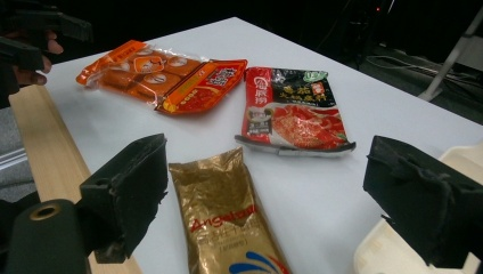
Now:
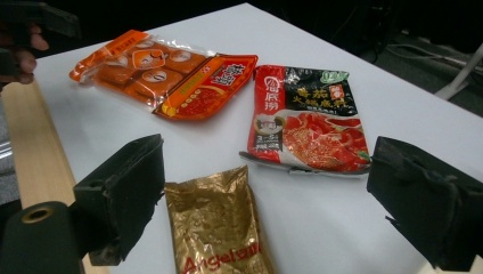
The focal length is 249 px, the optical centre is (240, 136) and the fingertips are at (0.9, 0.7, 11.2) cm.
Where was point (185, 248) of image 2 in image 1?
[191, 212]
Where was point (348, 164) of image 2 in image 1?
[328, 143]
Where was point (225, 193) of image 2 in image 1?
[224, 171]
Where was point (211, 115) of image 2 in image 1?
[207, 110]
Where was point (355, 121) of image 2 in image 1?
[334, 111]
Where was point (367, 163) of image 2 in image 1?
[344, 142]
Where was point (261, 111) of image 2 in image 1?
[252, 104]
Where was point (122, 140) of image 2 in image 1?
[129, 134]
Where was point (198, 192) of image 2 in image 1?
[200, 171]
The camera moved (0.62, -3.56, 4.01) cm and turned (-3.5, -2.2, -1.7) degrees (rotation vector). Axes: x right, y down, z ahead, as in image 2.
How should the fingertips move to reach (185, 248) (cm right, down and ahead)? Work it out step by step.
In image 1: (191, 212)
Lens distortion: small
With the camera's turn undone = (191, 212) rotated by (3.5, 2.2, 1.7) degrees = (200, 194)
Shift in y = 194 - 248 = -54 px
Pixels from centre = 194 - 136 = 58 px
Depth = (focal length * move down - pixels from centre * move ahead) / shift = (249 * (-3.56) - 58 * 4.01) / (-54) = (-886.44 - 232.58) / (-54) = -1119.02 / (-54) = 20.7 cm
Right of the camera: about -4.7 cm
Down from the camera: about 9.4 cm
From the fingertips = (right, down, depth) - fingertips = (-4.7, 9.4, 20.7) - (0.9, 0.7, 11.2) = (-5.6, 8.7, 9.5) cm
Between the fingers? no
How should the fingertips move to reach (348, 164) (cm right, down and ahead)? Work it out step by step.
In image 1: (328, 143)
Lens distortion: small
With the camera's turn undone = (328, 143) rotated by (3.5, 2.2, 1.7) degrees = (339, 131)
Shift in y = 131 - 164 = -33 px
Pixels from centre = 131 - 136 = -5 px
Depth = (focal length * move down - pixels from centre * move ahead) / shift = (249 * (-3.56) - (-5) * 4.01) / (-33) = (-886.44 - (-20.05)) / (-33) = -866.39 / (-33) = 26.3 cm
Right of the camera = (x - centre x) * depth / focal length = (348 - 240) * 26.3 / 249 = 11.4 cm
Down from the camera = (y - centre y) * depth / focal length = (164 - 136) * 26.3 / 249 = 3.0 cm
From the fingertips = (right, down, depth) - fingertips = (11.4, 3.0, 26.3) - (0.9, 0.7, 11.2) = (10.5, 2.3, 15.1) cm
Between the fingers? no
